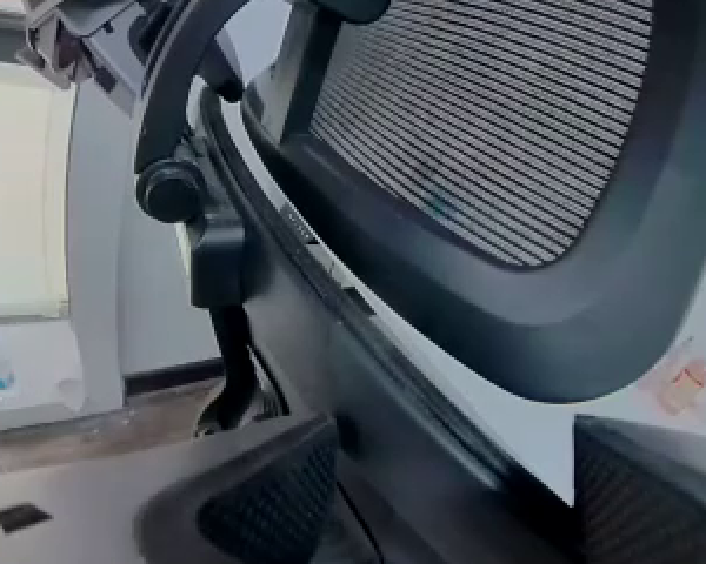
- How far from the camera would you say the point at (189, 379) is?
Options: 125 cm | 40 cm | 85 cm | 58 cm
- 125 cm
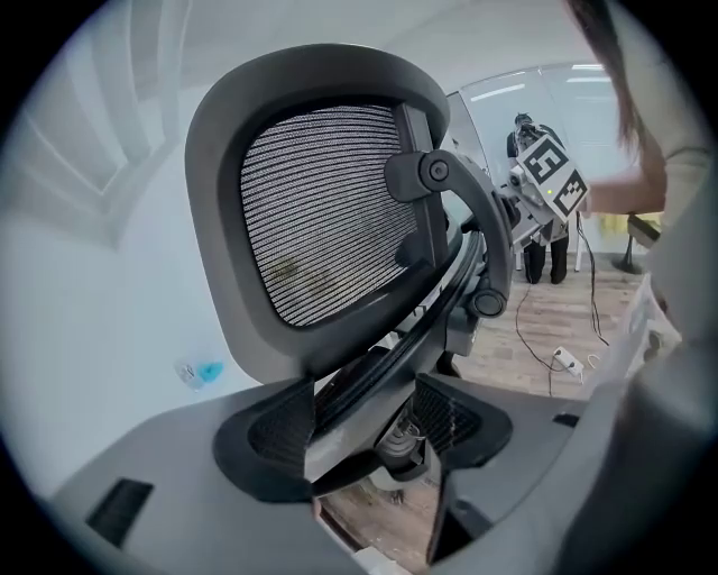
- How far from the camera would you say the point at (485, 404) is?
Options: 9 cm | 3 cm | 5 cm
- 5 cm
